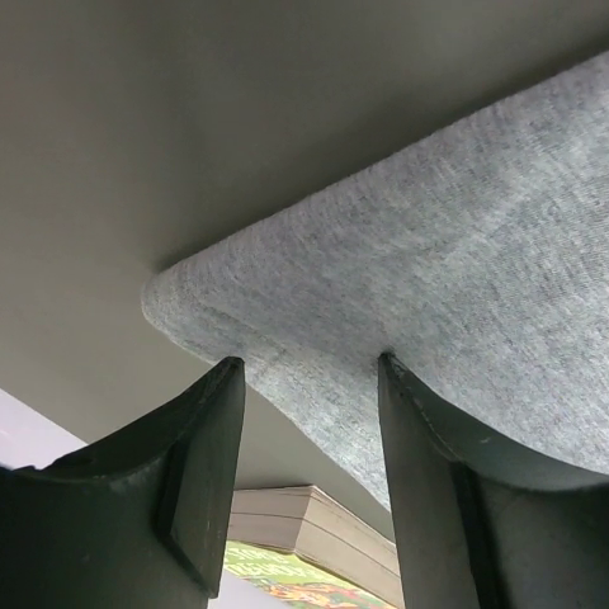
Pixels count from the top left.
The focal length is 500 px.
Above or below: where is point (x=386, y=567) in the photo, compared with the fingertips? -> Below.
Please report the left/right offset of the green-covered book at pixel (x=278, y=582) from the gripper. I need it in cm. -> 1.8 cm left.
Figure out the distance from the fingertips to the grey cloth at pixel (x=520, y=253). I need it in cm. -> About 7.0 cm.
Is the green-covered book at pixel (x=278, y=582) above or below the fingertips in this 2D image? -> Below.
